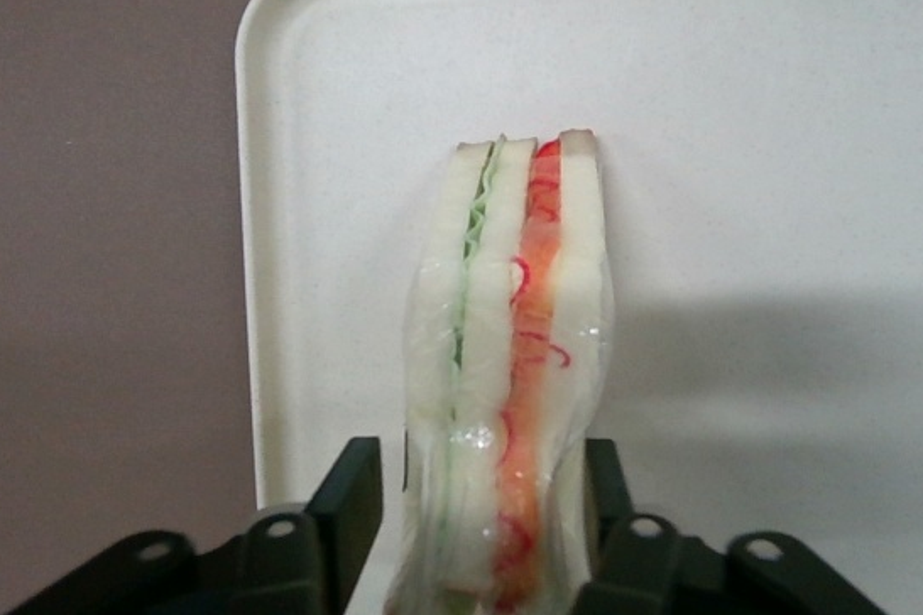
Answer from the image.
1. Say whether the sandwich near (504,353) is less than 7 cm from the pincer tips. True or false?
true
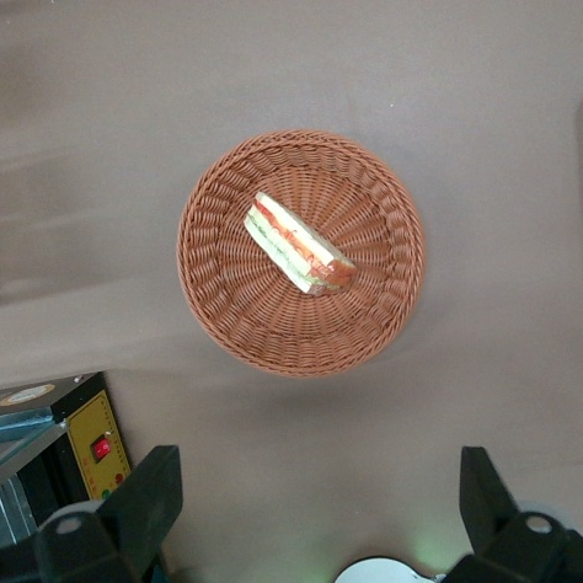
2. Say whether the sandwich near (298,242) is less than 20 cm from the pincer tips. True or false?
false
